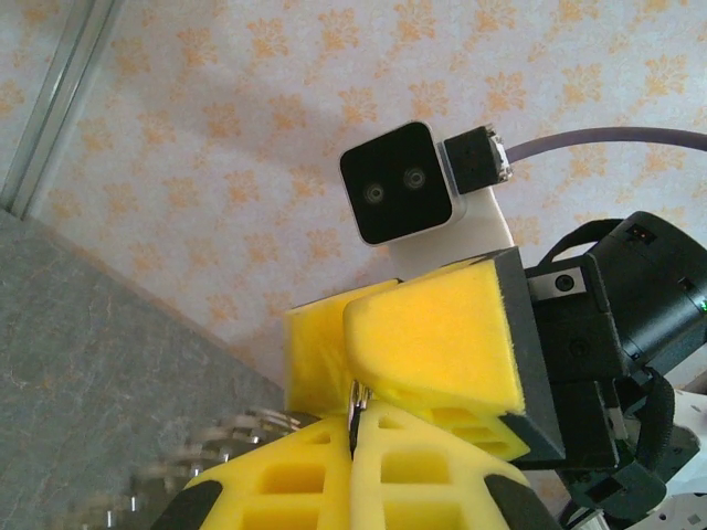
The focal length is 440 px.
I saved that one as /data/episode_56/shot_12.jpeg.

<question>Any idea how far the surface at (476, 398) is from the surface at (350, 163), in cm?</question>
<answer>11.7 cm</answer>
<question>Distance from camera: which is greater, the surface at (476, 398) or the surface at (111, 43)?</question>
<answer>the surface at (111, 43)</answer>
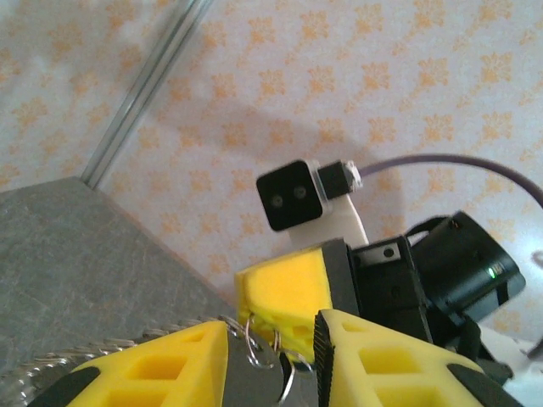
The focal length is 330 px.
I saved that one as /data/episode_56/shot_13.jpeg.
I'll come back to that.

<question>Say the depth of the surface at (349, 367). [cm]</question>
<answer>6.2 cm</answer>
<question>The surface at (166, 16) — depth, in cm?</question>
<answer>59.3 cm</answer>
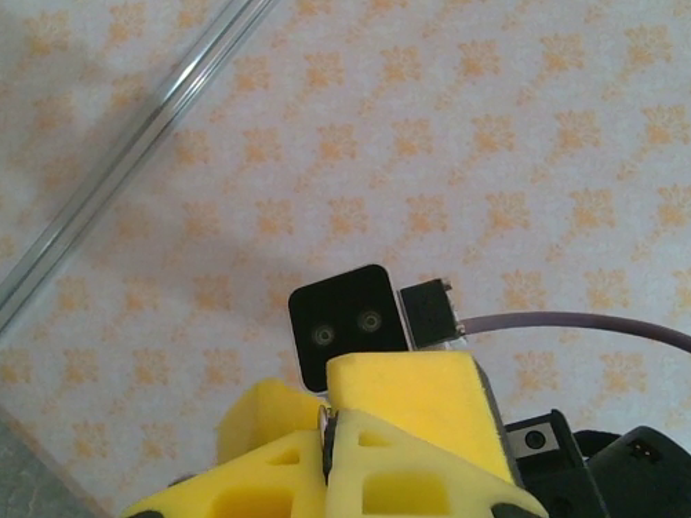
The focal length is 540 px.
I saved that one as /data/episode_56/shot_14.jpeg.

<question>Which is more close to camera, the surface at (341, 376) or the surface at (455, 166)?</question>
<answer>the surface at (341, 376)</answer>
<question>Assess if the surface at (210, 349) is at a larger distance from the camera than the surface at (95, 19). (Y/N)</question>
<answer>Y</answer>
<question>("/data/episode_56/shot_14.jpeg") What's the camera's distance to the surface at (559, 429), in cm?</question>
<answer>17.3 cm</answer>
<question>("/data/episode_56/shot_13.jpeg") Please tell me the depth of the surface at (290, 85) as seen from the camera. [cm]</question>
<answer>62.2 cm</answer>
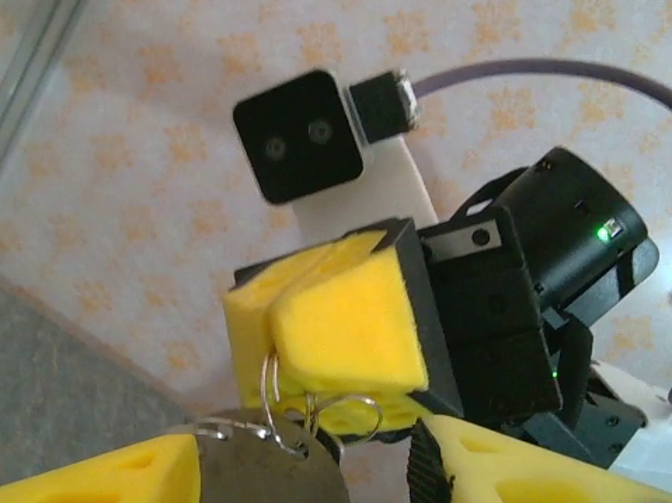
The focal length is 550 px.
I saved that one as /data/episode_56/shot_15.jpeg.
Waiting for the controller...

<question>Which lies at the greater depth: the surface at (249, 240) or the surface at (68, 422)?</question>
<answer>the surface at (249, 240)</answer>
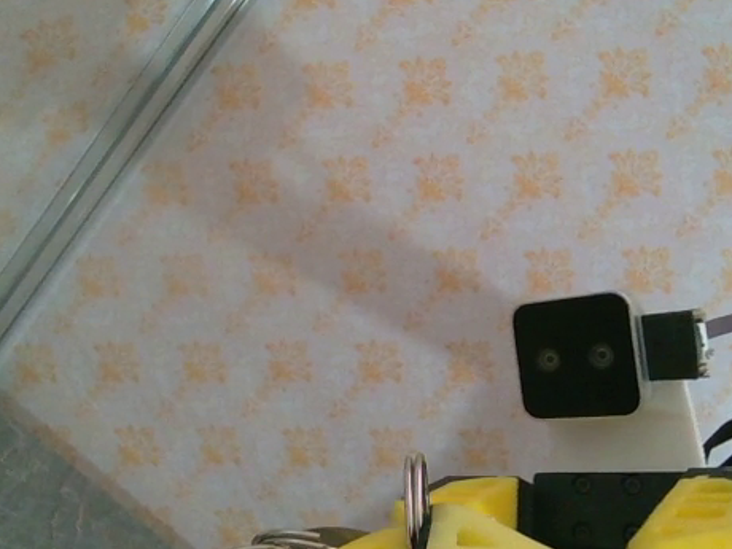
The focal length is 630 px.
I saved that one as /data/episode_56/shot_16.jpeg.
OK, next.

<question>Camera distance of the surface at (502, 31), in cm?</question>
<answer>60.1 cm</answer>
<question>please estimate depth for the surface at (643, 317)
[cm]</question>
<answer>20.1 cm</answer>
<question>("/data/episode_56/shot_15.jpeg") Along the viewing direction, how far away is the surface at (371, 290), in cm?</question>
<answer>12.8 cm</answer>
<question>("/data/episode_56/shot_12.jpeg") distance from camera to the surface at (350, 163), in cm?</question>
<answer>17.9 cm</answer>
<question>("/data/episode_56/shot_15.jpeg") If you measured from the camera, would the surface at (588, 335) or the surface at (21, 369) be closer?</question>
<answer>the surface at (588, 335)</answer>
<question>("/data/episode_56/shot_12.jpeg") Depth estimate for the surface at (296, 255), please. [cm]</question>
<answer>65.2 cm</answer>
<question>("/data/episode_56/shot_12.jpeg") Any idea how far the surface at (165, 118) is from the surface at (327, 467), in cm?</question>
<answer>63.5 cm</answer>
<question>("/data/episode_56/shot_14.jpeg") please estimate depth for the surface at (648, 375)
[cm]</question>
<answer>62.8 cm</answer>
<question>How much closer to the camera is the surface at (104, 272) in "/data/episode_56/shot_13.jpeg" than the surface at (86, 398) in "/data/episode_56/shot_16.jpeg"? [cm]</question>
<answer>14.0 cm</answer>
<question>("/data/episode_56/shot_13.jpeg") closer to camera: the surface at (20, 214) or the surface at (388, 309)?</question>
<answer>the surface at (388, 309)</answer>
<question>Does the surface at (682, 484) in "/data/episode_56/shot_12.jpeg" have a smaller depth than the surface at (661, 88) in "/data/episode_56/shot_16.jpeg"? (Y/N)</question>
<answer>Y</answer>
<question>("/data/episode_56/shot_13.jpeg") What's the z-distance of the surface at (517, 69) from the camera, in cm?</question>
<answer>54.0 cm</answer>
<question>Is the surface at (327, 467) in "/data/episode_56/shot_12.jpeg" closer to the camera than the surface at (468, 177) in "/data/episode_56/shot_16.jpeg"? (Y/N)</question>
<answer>Y</answer>
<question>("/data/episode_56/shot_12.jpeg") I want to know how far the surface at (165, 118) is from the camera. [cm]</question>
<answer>60.1 cm</answer>
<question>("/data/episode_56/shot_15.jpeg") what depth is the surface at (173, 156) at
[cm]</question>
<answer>65.7 cm</answer>
